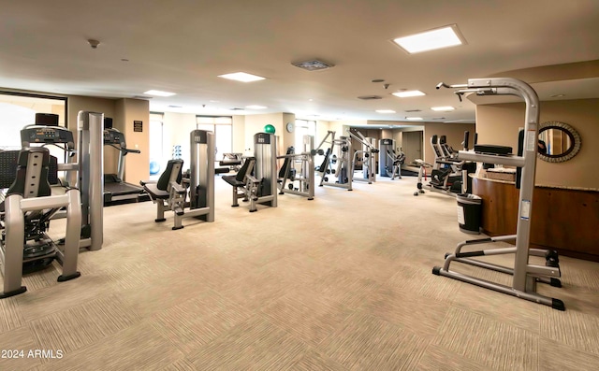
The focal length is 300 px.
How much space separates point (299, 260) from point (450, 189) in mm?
5744

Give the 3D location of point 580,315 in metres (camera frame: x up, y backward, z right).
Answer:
(-0.95, -2.20, 2.06)

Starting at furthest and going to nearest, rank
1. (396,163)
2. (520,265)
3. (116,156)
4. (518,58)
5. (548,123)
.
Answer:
(396,163)
(116,156)
(548,123)
(518,58)
(520,265)

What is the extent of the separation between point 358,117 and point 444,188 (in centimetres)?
528

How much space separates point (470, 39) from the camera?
325 cm

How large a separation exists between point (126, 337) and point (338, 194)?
20.5ft

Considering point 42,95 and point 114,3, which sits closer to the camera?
point 114,3

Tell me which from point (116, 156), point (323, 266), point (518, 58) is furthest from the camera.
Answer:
point (116, 156)

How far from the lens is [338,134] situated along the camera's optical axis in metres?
14.6

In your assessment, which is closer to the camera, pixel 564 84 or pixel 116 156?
pixel 564 84

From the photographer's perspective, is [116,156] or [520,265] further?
[116,156]

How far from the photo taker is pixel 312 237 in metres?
4.05

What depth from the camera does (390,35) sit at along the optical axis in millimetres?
3176

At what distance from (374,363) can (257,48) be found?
3438mm

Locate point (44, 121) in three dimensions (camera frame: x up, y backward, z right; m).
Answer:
(1.07, -4.95, -4.22)

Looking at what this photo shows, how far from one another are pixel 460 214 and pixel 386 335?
122 inches

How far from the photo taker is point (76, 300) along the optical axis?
2373mm

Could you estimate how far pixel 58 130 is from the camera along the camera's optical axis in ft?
15.0

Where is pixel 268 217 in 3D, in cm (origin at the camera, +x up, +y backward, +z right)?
(-55, -520, -54)

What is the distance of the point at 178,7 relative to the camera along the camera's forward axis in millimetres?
2580

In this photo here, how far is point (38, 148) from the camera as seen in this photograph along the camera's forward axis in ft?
9.25

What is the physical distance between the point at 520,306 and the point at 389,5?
2622 millimetres

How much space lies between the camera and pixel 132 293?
248 centimetres
